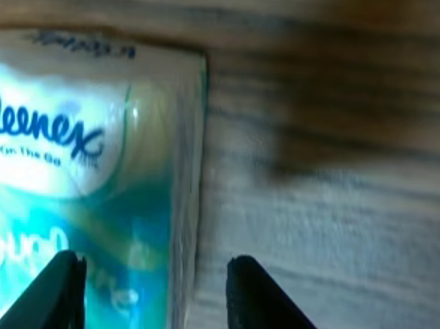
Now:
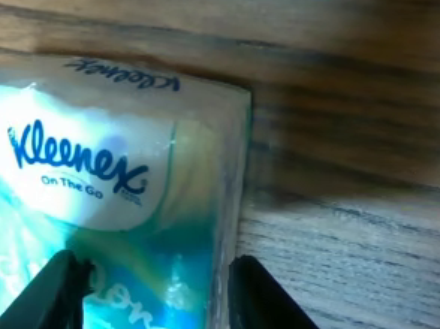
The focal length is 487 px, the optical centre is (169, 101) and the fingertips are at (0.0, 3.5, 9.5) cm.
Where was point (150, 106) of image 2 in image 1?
[104, 73]
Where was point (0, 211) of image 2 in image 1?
out of view
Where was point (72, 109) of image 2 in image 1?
[28, 78]
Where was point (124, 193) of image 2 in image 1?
[82, 158]
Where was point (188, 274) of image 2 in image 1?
[148, 236]
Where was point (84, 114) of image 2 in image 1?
[40, 82]
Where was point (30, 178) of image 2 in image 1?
out of view
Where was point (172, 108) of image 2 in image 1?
[126, 73]
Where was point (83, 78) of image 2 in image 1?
[39, 49]
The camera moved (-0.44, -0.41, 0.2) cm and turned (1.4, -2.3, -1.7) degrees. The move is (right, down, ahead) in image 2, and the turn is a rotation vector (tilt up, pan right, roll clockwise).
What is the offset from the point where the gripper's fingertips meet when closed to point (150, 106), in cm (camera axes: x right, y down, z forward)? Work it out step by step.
In image 1: (104, 73)
Lens distortion: small
With the camera's turn undone = (104, 73) rotated by (-1.4, 2.3, 1.7) degrees = (125, 83)
Shift in x = 125 - 150 = -25 px
Pixels from centre = 125 - 169 = -44 px
Depth = (focal length · move right - pixels from centre · move ahead) / shift = (487 · (-0.44) - (-44) · 0.2) / (-25) = (-214.28 - (-8.8)) / (-25) = -205.48 / (-25) = 8.2 cm
Right of the camera = (x - centre x) · depth / focal length = (150 - 169) · 8.2 / 487 = -0.3 cm
Down from the camera = (y - centre y) · depth / focal length = (106 - 101) · 8.2 / 487 = 0.1 cm
Offset = (right, down, depth) - fingertips = (-0.3, 0.1, 8.2) - (0.0, 3.5, 9.5) = (-0.3, -3.4, -1.3) cm
Would the fingertips close on that exact spot? no
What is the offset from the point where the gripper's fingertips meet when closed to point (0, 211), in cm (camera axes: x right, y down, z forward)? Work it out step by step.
In image 1: out of view, so can't triangulate
Depth by eye ≈ 9.8 cm
Right of the camera = (x - centre x) · depth / focal length = (0 - 169) · 9.8 / 487 = -3.4 cm
Down from the camera = (y - centre y) · depth / focal length = (211 - 101) · 9.8 / 487 = 2.2 cm
Offset = (right, down, depth) - fingertips = (-3.4, 2.2, 9.8) - (0.0, 3.5, 9.5) = (-3.4, -1.3, 0.3) cm
Would the fingertips close on that exact spot? maybe
